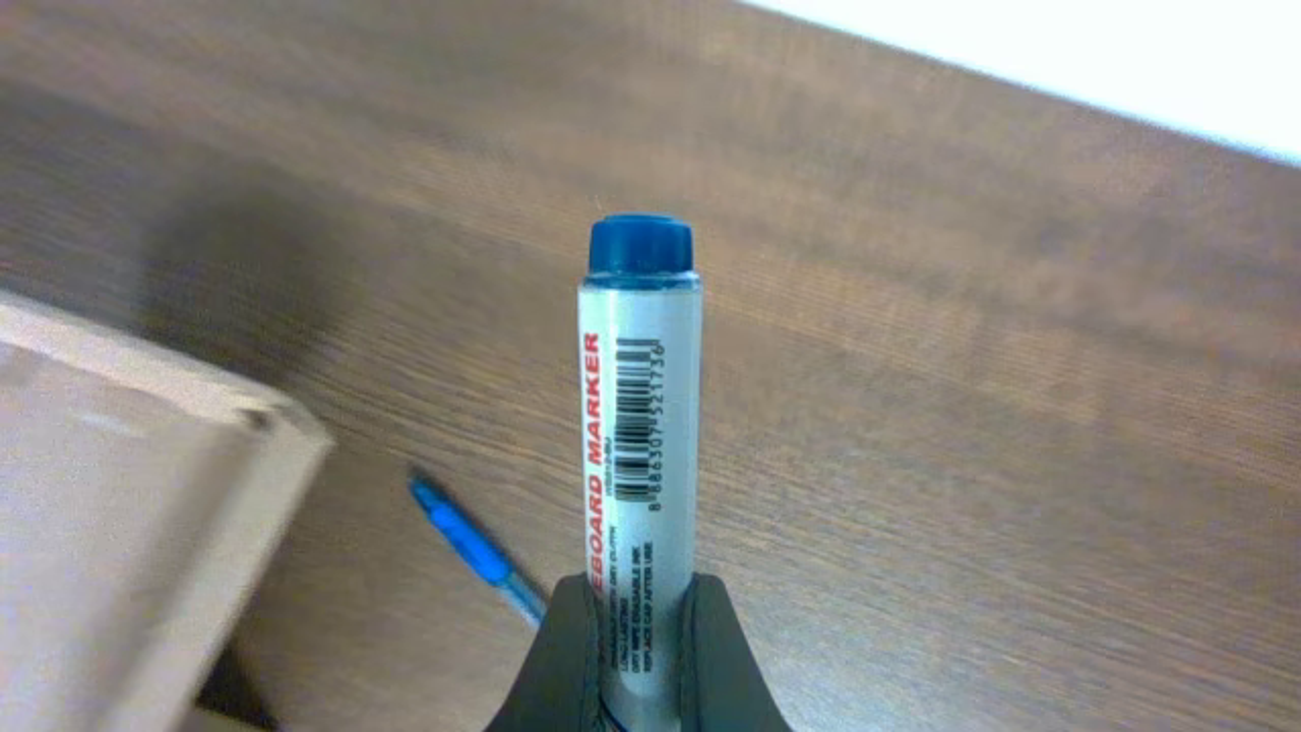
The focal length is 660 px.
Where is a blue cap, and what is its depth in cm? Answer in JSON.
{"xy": [639, 240], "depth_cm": 7.4}
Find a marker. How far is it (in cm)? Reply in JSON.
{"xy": [639, 293], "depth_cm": 7.3}
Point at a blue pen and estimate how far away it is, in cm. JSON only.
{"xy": [484, 558], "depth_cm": 27.5}
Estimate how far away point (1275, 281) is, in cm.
29.2
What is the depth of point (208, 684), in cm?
28.0
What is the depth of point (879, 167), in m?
0.302
